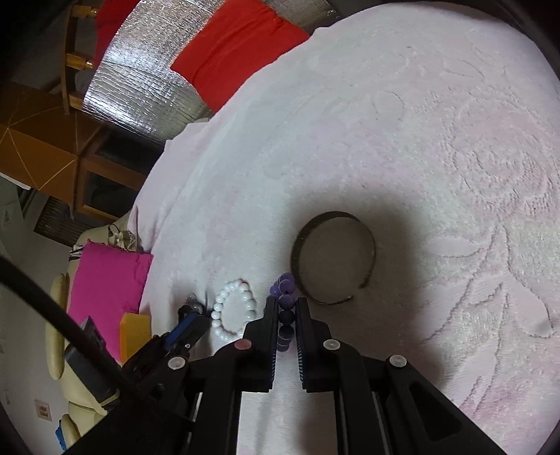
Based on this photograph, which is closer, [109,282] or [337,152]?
[337,152]

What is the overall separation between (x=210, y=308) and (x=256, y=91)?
0.421 meters

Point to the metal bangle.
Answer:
(333, 259)

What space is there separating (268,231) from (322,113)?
0.455 feet

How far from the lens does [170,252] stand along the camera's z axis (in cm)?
39.7

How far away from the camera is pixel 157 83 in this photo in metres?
0.572

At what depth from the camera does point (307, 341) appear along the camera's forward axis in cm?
8.2

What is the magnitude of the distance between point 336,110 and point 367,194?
0.109 meters

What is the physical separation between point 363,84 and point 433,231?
6.83 inches

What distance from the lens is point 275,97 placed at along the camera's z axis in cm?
28.6

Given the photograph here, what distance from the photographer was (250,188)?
23.6 centimetres

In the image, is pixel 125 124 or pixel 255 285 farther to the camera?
pixel 125 124

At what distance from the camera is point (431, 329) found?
8.7 cm

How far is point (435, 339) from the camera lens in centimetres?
8.3

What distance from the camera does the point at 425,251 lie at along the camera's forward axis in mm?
101

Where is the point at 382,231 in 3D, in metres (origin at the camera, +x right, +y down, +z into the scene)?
(0.061, -0.009, 0.123)

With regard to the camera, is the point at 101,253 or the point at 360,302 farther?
the point at 101,253

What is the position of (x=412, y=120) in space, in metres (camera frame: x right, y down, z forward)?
(0.100, -0.097, 0.123)
